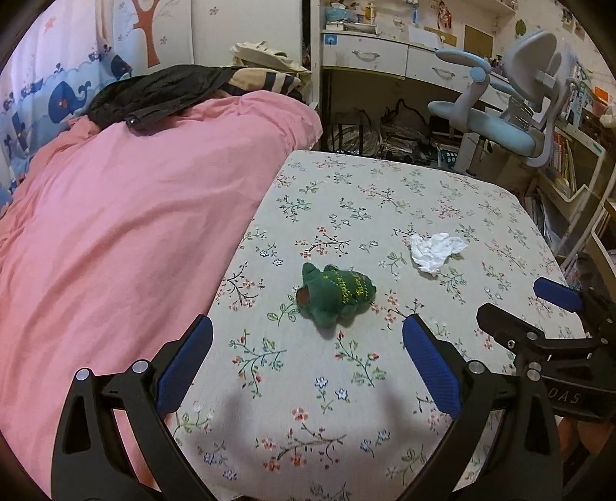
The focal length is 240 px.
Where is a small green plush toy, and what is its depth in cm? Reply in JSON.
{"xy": [332, 293], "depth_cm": 18.4}
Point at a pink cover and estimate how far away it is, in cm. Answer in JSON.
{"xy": [123, 228], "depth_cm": 18.2}
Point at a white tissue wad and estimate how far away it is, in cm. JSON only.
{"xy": [431, 253], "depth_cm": 24.4}
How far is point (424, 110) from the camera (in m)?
1.32
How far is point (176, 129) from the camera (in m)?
0.42
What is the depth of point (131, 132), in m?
0.39
